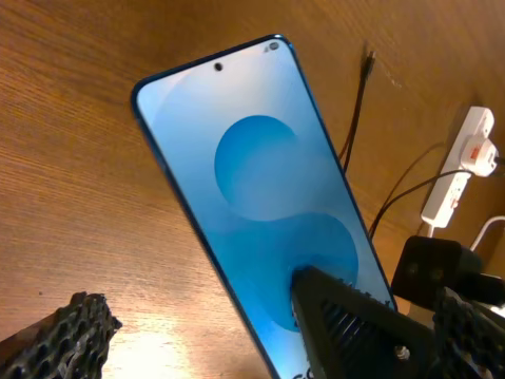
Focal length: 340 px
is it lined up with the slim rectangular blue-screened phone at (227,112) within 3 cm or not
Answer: no
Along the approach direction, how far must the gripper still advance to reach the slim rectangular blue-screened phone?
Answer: 6.8 cm forward.
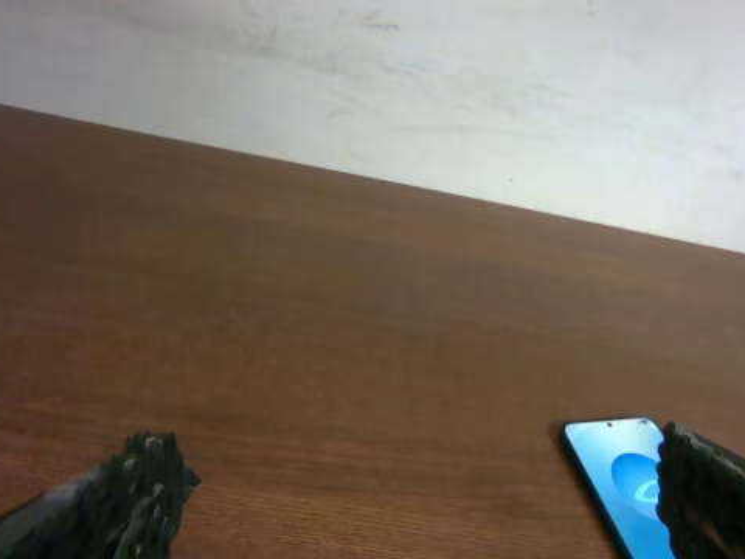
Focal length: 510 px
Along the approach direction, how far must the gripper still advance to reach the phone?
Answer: 17.4 cm forward.
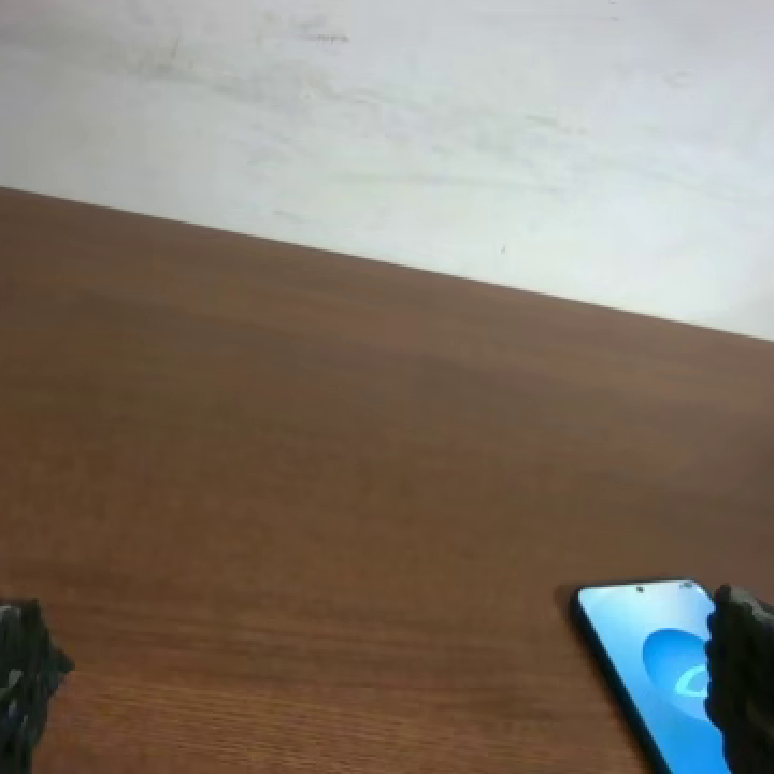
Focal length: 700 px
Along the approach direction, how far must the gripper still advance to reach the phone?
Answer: 17.2 cm forward.
